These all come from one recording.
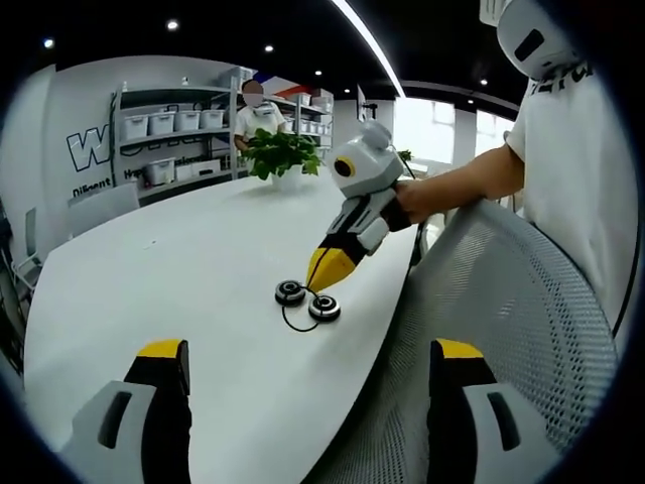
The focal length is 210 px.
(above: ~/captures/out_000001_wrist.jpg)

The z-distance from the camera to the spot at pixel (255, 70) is 2764 millimeters.
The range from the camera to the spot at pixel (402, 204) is 245 millimeters.
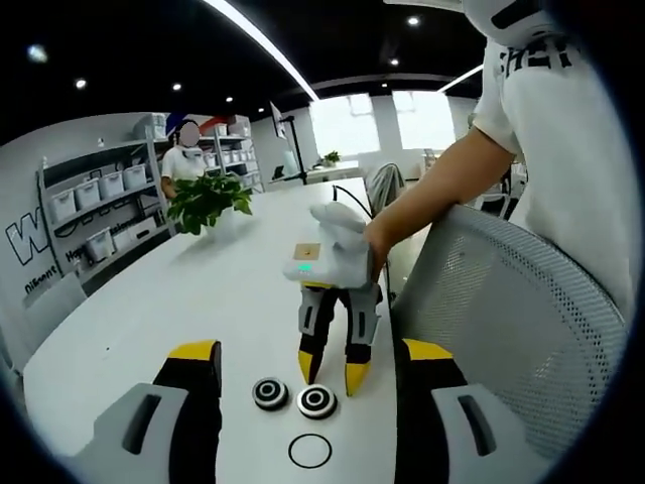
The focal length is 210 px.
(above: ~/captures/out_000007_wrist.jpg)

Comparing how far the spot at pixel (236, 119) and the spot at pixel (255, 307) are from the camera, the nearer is the spot at pixel (255, 307).
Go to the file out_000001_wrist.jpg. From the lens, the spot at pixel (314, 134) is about 3962 millimeters away.
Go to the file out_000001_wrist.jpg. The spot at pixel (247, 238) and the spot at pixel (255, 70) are 4000 millimeters apart.
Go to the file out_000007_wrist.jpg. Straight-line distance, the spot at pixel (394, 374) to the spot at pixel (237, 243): 699 millimeters.
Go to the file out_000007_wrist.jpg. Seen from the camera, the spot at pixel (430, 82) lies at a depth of 3848 millimeters.
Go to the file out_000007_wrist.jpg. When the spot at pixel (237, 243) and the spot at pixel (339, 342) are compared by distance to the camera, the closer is the spot at pixel (339, 342).
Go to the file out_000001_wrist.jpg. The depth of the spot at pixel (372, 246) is 204 millimeters.
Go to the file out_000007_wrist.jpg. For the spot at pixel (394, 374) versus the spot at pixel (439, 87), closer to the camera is the spot at pixel (394, 374).
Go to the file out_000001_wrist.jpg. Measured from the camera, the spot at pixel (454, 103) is 3790 millimeters away.
